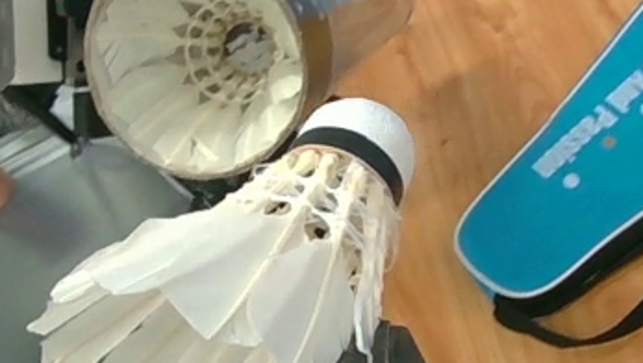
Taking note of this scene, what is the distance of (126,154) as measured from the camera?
84.9cm

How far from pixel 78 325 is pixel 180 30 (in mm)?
128

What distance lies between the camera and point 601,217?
51.7 cm

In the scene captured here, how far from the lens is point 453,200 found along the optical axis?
0.61 meters

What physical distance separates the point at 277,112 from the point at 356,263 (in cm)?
11.3

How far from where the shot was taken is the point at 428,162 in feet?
2.12

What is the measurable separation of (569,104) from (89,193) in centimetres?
50.3

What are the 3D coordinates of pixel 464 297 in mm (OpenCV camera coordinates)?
(103, 83, 560)

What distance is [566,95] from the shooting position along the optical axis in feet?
2.01

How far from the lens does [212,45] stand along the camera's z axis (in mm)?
252

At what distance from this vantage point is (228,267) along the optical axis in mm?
133

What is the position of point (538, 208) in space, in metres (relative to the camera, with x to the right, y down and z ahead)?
(0.152, 0.019, 0.547)

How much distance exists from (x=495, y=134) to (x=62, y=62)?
1.173 ft

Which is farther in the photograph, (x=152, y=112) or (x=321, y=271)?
(x=152, y=112)

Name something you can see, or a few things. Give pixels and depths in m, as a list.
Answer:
- shuttlecock (232,297): 0.132 m

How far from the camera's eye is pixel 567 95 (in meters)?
0.58

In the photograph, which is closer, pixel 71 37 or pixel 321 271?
pixel 321 271

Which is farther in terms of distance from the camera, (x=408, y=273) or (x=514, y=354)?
(x=408, y=273)
